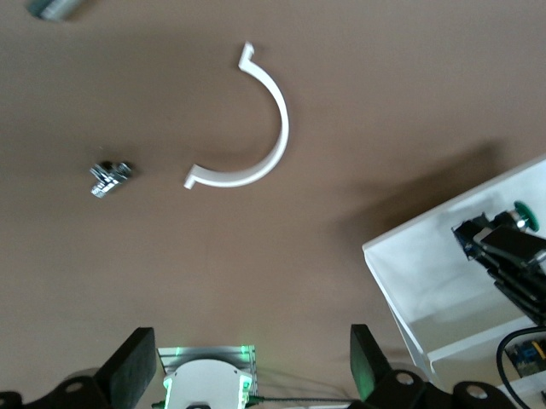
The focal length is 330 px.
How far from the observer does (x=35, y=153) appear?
42.6 cm

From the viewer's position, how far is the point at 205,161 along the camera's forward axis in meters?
0.441

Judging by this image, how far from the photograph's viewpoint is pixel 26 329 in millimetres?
613

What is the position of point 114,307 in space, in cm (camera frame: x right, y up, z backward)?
(-28.8, -17.8, -58.9)

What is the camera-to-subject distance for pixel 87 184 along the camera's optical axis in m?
0.453

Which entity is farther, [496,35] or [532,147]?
[532,147]

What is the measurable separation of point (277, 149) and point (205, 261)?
229 mm

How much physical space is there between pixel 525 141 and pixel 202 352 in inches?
25.97

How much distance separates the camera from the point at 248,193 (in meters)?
0.471

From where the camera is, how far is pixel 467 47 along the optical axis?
0.375 metres

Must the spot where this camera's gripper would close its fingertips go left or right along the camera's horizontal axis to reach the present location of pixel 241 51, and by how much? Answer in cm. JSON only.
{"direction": "left", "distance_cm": 2.9}

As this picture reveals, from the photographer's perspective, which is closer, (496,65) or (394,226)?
(496,65)

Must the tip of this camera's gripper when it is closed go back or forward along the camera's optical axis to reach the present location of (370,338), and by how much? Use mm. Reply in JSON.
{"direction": "back", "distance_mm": 32}

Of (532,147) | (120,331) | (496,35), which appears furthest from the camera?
(120,331)

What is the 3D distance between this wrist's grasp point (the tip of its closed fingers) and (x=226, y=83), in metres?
0.310

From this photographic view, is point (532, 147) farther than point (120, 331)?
No

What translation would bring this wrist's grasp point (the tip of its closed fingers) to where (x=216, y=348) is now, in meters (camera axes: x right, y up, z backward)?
(-0.109, -0.219, -0.498)

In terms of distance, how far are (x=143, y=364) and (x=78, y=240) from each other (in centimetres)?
44.6

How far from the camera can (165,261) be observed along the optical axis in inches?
21.02

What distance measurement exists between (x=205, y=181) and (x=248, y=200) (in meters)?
0.072

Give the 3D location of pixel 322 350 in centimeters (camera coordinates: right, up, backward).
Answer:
(9.6, -29.5, -68.1)

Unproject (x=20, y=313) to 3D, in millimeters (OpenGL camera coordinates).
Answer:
(-457, -188, -588)

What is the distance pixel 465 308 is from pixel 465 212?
0.153 meters

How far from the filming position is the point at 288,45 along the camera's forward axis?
36.8 cm

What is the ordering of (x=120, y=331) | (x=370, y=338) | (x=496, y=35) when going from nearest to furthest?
(x=370, y=338)
(x=496, y=35)
(x=120, y=331)

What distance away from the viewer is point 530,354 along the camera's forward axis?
16.53 inches

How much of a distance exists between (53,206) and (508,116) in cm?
63.2
